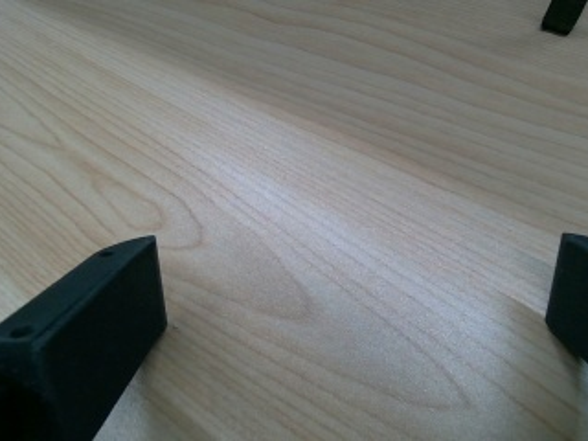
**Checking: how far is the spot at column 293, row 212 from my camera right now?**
Roughly 4.7in

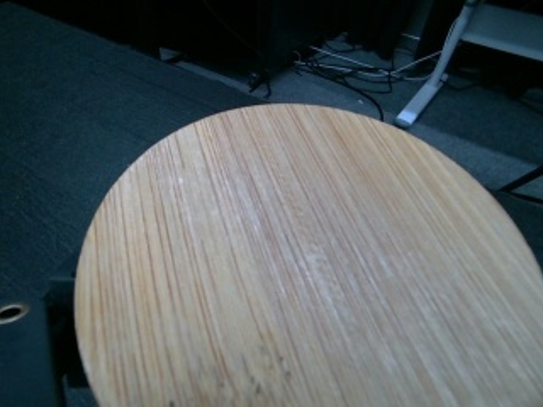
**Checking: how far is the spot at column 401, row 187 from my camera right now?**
Roughly 3.2in

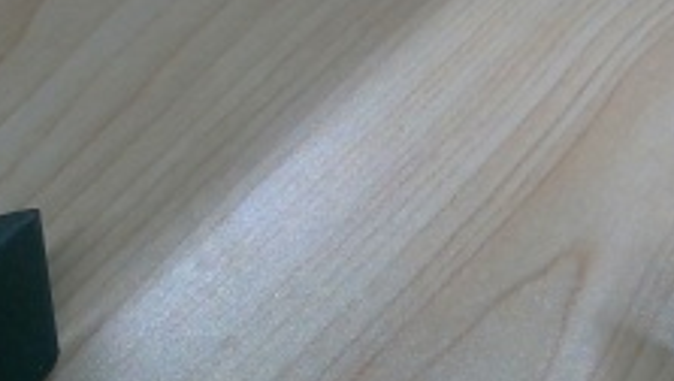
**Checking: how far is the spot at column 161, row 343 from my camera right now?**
Roughly 5.0in

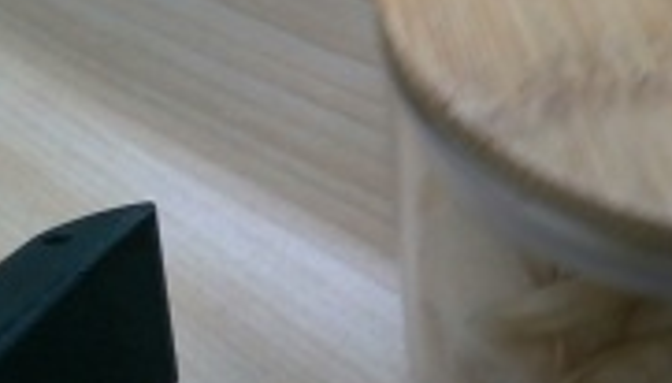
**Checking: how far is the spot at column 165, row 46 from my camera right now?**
Roughly 7.7in

